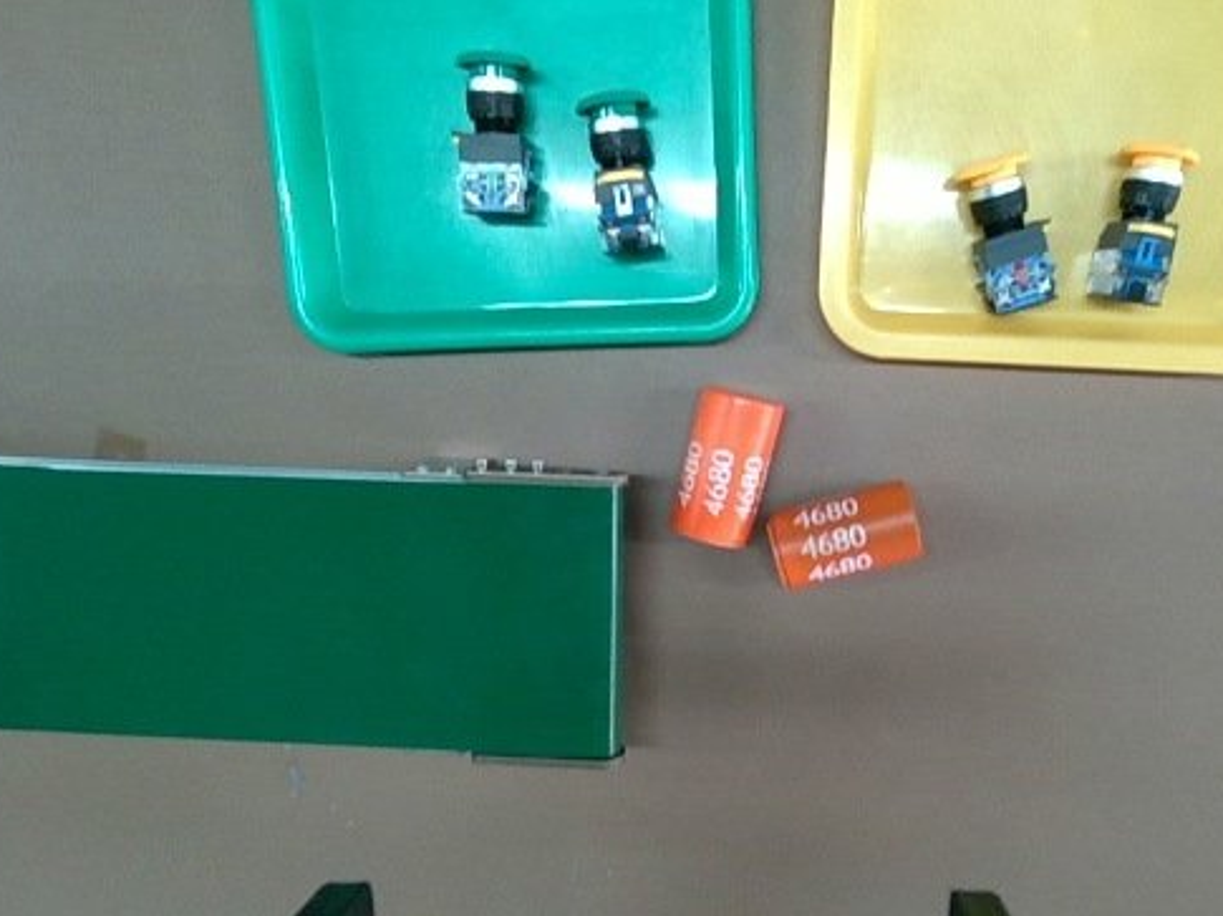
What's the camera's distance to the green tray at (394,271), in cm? about 54.3 cm
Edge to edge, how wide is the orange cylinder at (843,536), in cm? about 4.4 cm
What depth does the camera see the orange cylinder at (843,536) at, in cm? about 53.4 cm
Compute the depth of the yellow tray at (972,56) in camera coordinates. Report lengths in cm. about 50.8 cm
